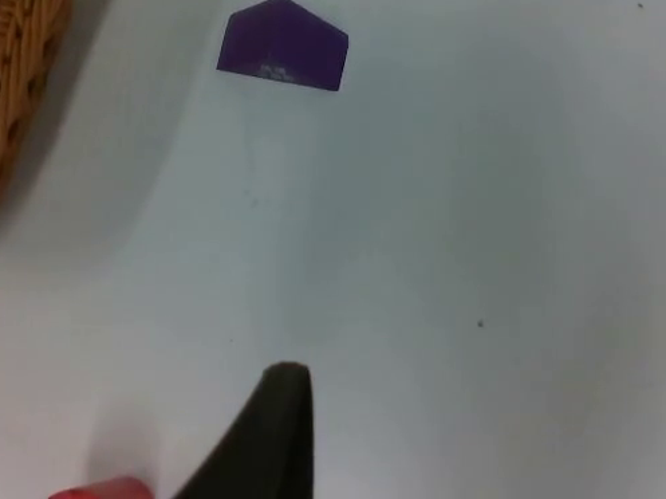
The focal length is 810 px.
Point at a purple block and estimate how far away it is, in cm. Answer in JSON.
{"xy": [275, 42], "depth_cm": 35.7}
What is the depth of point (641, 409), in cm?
33.8
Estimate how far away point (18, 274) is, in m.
0.36
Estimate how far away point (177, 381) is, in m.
0.35
